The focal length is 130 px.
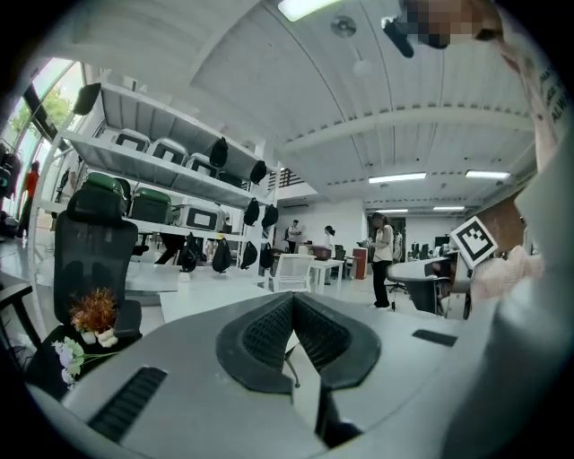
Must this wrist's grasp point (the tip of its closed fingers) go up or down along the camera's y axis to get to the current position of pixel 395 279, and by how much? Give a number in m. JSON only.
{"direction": "down", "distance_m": 0.032}

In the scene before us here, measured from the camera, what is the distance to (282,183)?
529.3 centimetres

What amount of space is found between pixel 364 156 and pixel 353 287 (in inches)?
126.39

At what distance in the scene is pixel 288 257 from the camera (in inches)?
61.79

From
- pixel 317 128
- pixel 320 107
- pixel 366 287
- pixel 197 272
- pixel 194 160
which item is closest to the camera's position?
pixel 194 160

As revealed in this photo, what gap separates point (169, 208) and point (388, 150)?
341.3cm

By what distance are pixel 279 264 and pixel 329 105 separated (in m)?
2.29

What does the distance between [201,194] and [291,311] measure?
5.517 feet

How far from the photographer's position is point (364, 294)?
270.4 cm

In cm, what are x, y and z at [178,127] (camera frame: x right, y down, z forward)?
(-94.3, -85.4, 79.7)

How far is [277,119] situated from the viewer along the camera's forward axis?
6.153 ft

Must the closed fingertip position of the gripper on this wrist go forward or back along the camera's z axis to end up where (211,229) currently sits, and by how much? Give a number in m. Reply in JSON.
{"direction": "forward", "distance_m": 0.924}

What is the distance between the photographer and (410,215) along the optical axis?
4931 millimetres

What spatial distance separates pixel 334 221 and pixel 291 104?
4017 millimetres

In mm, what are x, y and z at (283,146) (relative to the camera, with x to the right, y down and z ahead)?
(-124, -1624, 2459)

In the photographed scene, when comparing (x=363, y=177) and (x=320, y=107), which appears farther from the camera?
(x=363, y=177)

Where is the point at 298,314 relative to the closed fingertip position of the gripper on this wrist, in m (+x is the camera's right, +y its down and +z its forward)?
(-0.002, 0.014, -0.014)

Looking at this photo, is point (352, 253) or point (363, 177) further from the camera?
point (352, 253)

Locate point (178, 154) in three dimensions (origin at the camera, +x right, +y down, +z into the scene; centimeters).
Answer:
(-89.2, -58.7, 82.0)

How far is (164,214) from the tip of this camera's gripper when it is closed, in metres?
1.17

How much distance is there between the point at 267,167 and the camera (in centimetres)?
148.2

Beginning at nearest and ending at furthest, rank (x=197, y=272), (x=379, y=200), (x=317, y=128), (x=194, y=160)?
(x=194, y=160), (x=197, y=272), (x=317, y=128), (x=379, y=200)

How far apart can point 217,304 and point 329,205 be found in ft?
16.39

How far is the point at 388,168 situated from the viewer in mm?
2663

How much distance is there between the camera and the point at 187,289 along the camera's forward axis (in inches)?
22.95

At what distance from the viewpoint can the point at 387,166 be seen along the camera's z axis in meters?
2.58

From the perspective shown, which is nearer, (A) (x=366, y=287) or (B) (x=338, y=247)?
(A) (x=366, y=287)
